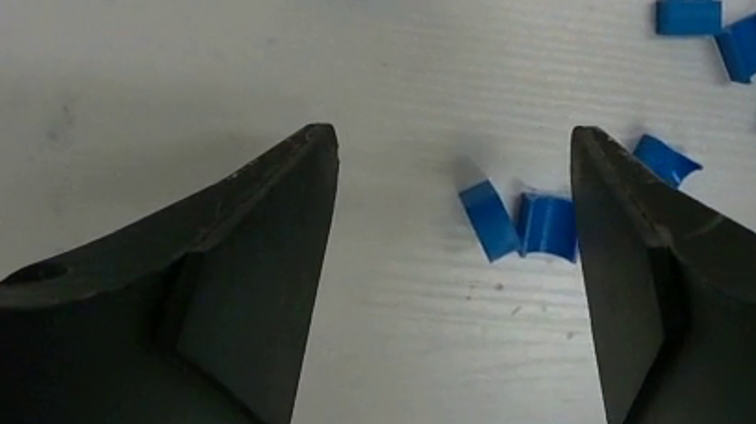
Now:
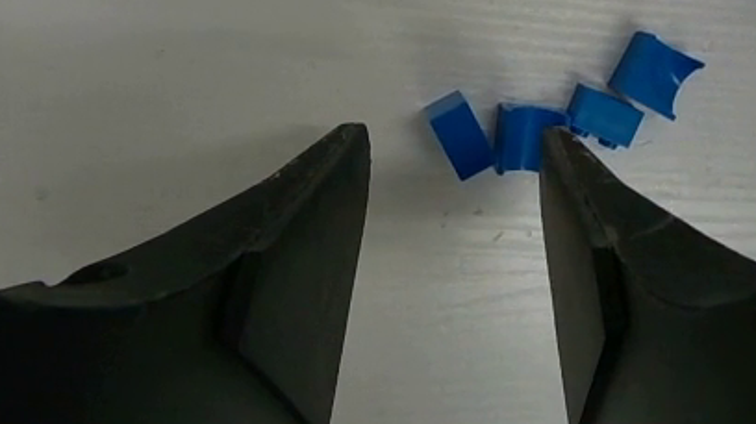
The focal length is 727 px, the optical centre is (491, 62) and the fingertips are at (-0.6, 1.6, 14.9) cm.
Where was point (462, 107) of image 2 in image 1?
[491, 193]
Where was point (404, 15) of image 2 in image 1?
[443, 113]
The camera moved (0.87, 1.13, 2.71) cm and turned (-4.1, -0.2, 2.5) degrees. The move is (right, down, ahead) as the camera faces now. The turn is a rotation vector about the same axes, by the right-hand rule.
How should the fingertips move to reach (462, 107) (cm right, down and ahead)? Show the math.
Match in image 1: (491, 193)
Lens distortion: small
With the camera's turn undone = (491, 193) rotated by (4.1, 0.2, -2.5) degrees = (498, 140)
Shift in x = 498 − 462 = 36 px
Pixels from centre = 498 − 491 = 7 px
Depth = (focal length × move right − pixels from centre × move ahead) / shift = (727 × 0.87 − 7 × 2.71) / 36 = (632.49 − 18.97) / 36 = 613.52 / 36 = 17.0 cm
Right of the camera = (x − centre x) × depth / focal length = (462 − 491) × 17.0 / 727 = -0.7 cm
Down from the camera = (y − centre y) × depth / focal length = (107 − 62) × 17.0 / 727 = 1.1 cm
Offset = (right, down, depth) − fingertips = (-0.7, 1.1, 17.0) − (-0.6, 1.6, 14.9) = (-0.1, -0.5, 2.1) cm
Between the fingers? no
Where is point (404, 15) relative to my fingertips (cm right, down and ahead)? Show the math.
Match in image 1: (443, 113)
Lens distortion: small
With the camera's turn undone = (443, 113) rotated by (4.1, 0.2, -2.5) degrees = (447, 63)
Shift in y = 63 − 15 = 48 px
Pixels from centre = 63 − 62 = 1 px
Depth = (focal length × move down − pixels from centre × move ahead) / shift = (727 × 1.13 − 1 × 2.71) / 48 = (821.51 − 2.71) / 48 = 818.8 / 48 = 17.1 cm
Right of the camera = (x − centre x) × depth / focal length = (404 − 491) × 17.1 / 727 = -2.0 cm
Down from the camera = (y − centre y) × depth / focal length = (15 − 62) × 17.1 / 727 = -1.1 cm
Offset = (right, down, depth) − fingertips = (-2.0, -1.1, 17.1) − (-0.6, 1.6, 14.9) = (-1.4, -2.7, 2.2) cm
Between the fingers? no
